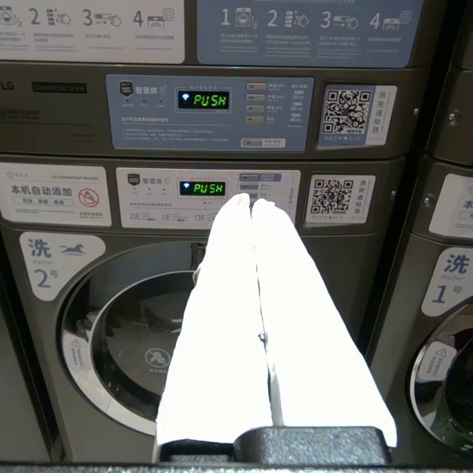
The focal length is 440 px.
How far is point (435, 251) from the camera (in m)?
0.718
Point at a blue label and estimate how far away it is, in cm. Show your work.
Pixel: (305, 33)
Endpoints: (197, 34), (415, 34)
Apparent size = 415 − 197 = 218 px
Physical size ≈ 28.2 cm
Depth = focal length × physical size / apparent size = 440 × 28.2 / 218 = 56.9 cm
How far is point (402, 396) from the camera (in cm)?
90.4
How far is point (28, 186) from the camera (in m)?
0.674
